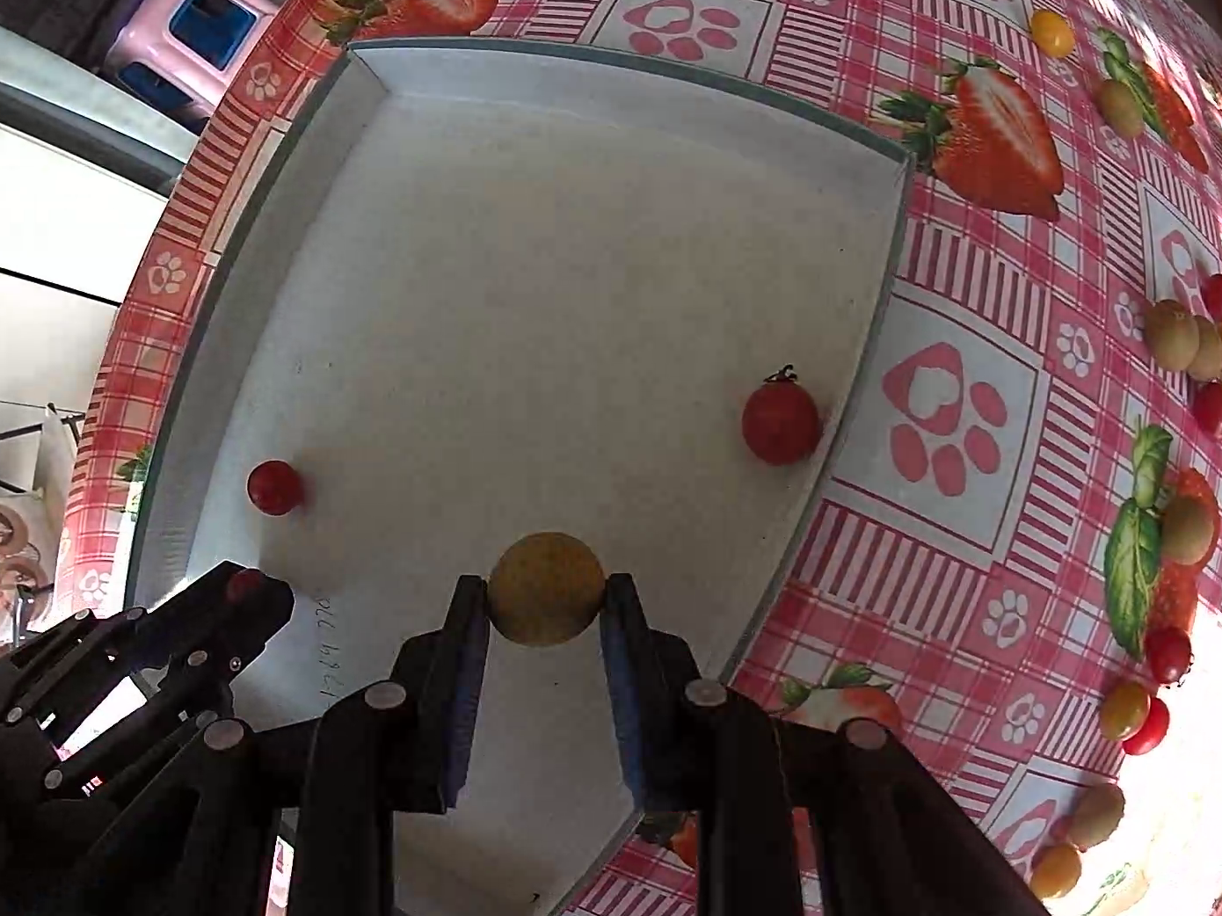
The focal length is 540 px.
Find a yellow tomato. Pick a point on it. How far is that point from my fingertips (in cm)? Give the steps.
Where the fingertips would meet: at (546, 605), depth ≈ 12.9 cm
Yellow tomato: at (548, 587), depth ≈ 10.9 cm
Ahead = object depth - fingertip depth = 10.9 - 12.9 = -2.0 cm
Right of the fingertips ≈ 0.0 cm
Down from the fingertips ≈ -1.0 cm
Distance = sqrt(ahead^2 + right^2 + down^2) = sqrt((-2.0)^2 + 0.0^2 + (-1.0)^2) = 2.2 cm
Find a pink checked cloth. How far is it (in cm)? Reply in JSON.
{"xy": [952, 420], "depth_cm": 12.6}
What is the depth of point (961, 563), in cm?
12.3
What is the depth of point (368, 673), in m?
0.172
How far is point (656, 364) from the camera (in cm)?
15.1
